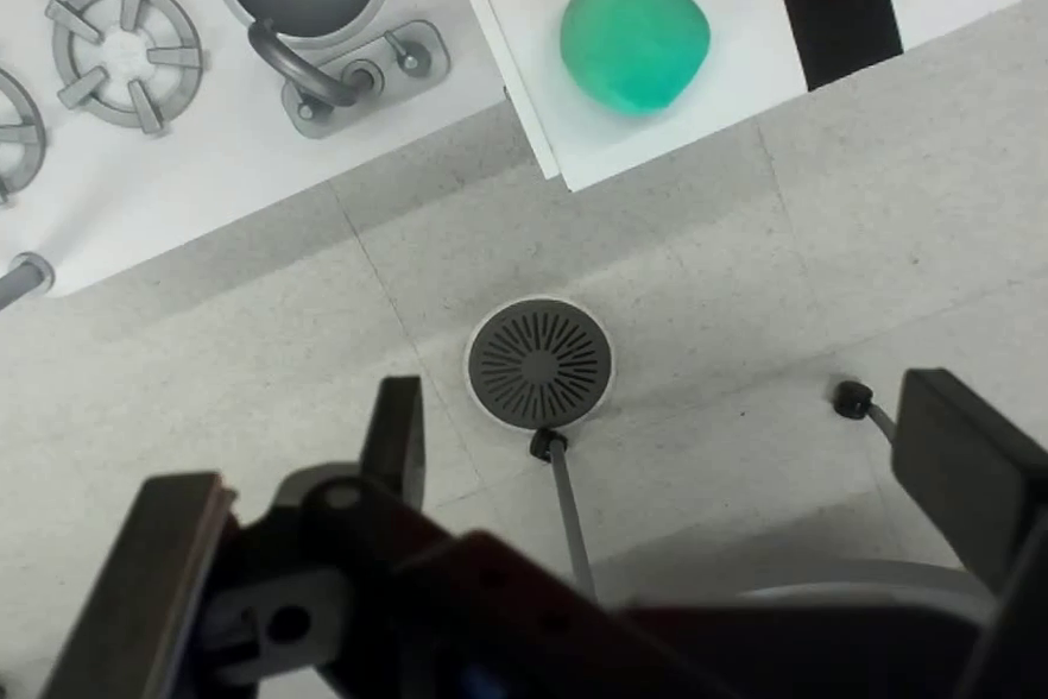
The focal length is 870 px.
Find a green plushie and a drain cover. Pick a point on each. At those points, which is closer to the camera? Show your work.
Green plushie: at (636, 33), depth ≈ 37.7 cm
Drain cover: at (541, 351), depth ≈ 133.9 cm
Compare the depths: 37.7 < 133.9
Closer to the camera: green plushie
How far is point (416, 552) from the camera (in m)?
0.099
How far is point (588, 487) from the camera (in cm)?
145.7
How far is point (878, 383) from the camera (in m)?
1.398
